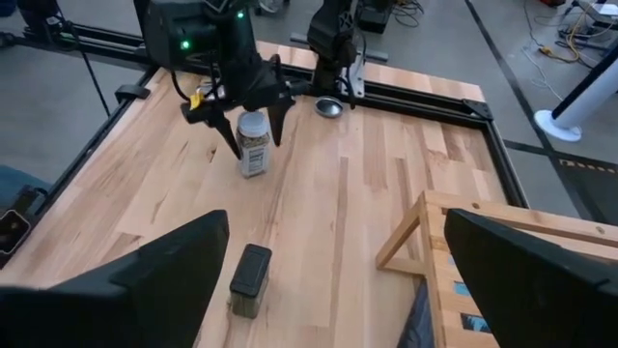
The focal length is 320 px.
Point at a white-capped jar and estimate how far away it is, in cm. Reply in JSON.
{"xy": [252, 130], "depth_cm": 44.9}
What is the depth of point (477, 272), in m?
0.089
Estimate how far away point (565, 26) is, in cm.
312.0
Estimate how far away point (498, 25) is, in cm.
296.3
